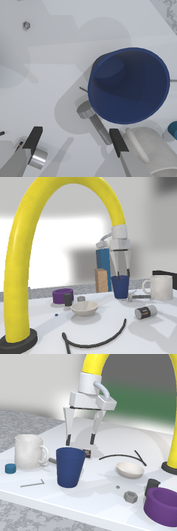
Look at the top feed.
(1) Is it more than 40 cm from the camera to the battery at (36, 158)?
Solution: no
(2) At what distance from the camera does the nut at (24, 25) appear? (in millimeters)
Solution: ~205 mm
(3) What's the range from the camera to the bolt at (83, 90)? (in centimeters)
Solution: ~24.8 cm
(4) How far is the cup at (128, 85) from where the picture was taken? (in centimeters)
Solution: ~22.4 cm
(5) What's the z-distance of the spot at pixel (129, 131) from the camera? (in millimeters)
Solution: ~231 mm
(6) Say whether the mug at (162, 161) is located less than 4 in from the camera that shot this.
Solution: no
